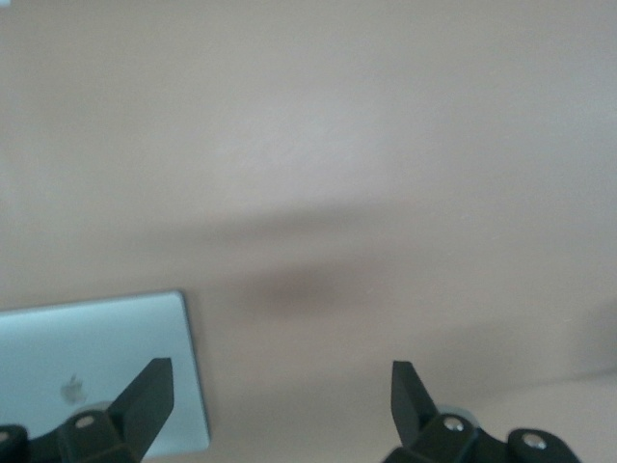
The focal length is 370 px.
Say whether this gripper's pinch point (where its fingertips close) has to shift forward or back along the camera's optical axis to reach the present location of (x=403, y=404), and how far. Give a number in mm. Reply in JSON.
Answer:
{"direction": "back", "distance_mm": 35}

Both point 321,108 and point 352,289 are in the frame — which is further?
point 352,289

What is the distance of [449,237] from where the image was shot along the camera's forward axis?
1.520 ft

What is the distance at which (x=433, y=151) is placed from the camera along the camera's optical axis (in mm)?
448

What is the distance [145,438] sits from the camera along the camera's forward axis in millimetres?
125

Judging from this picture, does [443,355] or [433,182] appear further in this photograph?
[443,355]

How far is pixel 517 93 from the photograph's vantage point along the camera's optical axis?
44.3cm

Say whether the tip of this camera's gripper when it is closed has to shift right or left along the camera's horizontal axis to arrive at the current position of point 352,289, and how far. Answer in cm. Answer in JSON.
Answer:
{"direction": "right", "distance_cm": 6.2}

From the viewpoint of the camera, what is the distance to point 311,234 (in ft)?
1.49

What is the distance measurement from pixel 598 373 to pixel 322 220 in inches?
16.85

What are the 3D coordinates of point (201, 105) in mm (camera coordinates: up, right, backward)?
(147, -126, -428)

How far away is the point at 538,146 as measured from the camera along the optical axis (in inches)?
17.84

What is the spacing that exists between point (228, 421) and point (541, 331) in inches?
16.79

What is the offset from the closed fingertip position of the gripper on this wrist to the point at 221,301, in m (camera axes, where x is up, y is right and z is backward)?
(-0.025, -0.100, -0.297)

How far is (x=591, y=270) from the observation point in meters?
0.48

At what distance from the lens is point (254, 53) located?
423mm

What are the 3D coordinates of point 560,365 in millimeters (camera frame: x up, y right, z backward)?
(-177, 334, -494)

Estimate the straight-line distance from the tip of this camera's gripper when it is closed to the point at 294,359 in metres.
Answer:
0.33

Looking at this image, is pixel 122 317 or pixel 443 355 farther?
pixel 443 355

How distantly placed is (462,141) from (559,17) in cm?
17.9

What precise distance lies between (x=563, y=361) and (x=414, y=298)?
0.742 feet

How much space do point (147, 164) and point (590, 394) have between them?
649 millimetres

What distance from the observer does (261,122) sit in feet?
1.43

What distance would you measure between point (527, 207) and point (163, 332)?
1.565ft

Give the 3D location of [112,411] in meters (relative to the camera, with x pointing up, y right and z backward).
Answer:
(-0.055, -0.062, -0.115)
